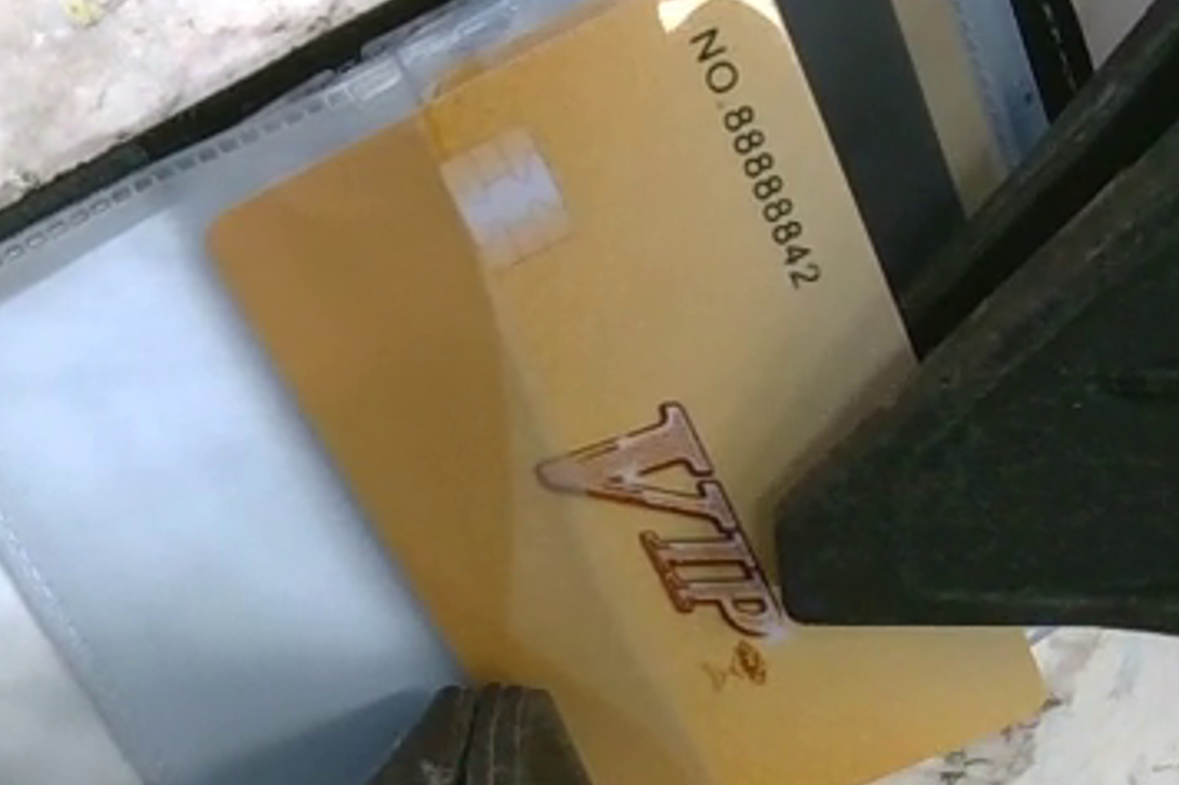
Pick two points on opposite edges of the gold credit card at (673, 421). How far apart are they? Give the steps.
True size ≈ 5.5 cm
Endpoints: (393, 546), (899, 322)
Size in pixels = √((899 - 393)² + (546 - 322)²) = 553 px
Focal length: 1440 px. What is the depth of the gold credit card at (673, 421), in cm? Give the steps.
Distance from the camera = focal length × true size / size in pixels = 1440 × 5.5 / 553 = 14.3 cm
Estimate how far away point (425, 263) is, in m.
0.14
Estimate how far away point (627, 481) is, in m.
0.14
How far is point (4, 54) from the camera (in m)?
0.12
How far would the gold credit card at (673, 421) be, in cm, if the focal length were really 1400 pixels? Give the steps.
Distance from the camera = focal length × true size / size in pixels = 1400 × 5.5 / 553 = 13.9 cm
